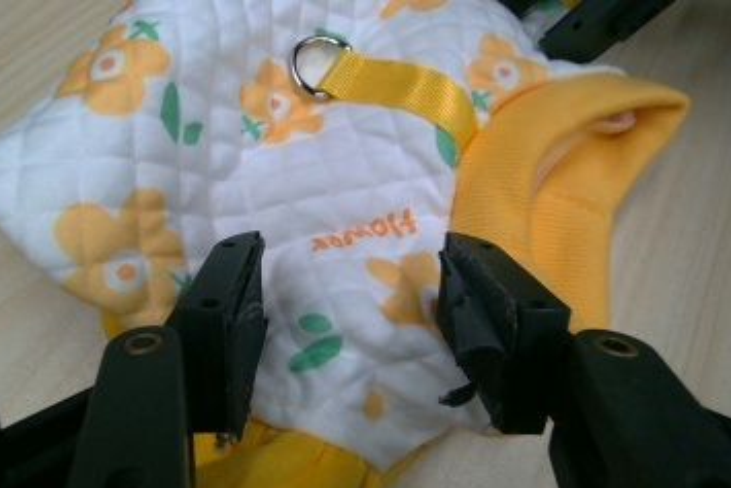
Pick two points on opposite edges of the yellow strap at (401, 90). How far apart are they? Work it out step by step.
Actual size ≈ 4.3 cm
Endpoints: (334, 63), (475, 121)
Apparent size = sqrt((475 - 334)^2 + (121 - 63)^2) = 152 px
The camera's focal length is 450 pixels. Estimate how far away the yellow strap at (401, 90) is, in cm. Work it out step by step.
Depth = focal length * actual size / apparent size = 450 * 4.3 / 152 = 12.7 cm
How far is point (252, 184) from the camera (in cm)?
11.1
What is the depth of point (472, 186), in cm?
10.9
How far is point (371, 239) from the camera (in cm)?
10.1
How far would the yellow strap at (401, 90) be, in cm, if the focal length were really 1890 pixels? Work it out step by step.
Depth = focal length * actual size / apparent size = 1890 * 4.3 / 152 = 53.5 cm
